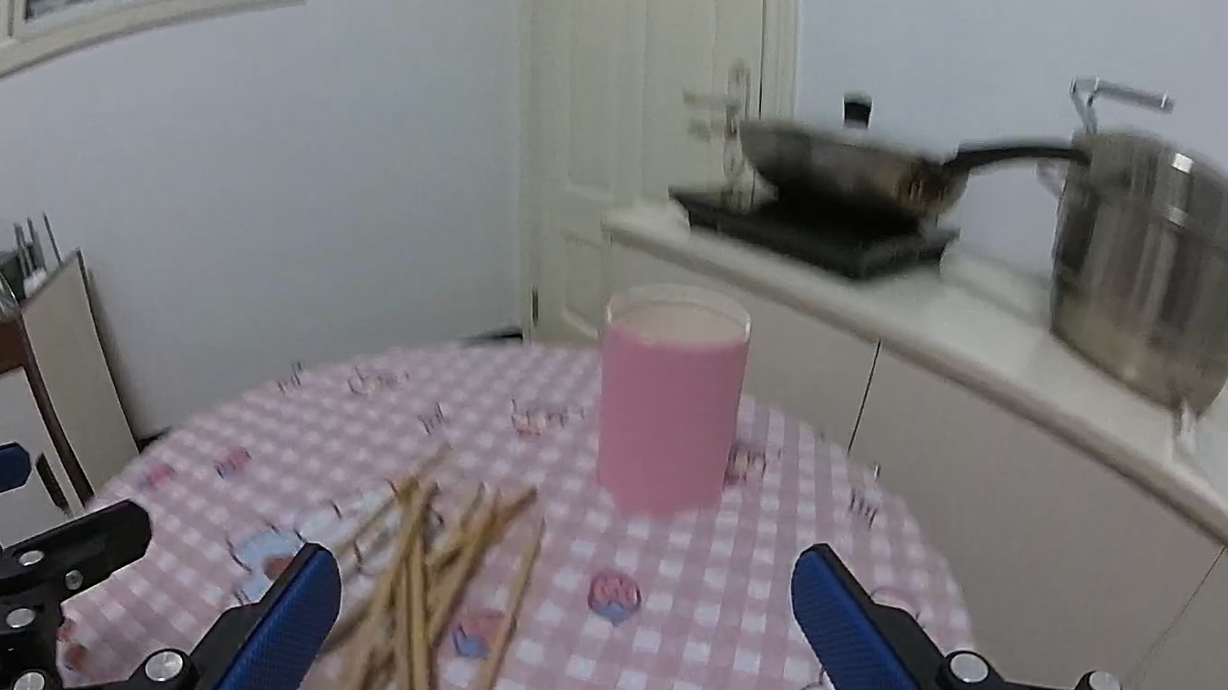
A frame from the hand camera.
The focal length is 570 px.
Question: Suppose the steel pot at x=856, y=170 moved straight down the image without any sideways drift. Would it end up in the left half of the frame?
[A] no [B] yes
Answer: A

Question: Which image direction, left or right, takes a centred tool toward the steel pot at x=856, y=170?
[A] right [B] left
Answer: A

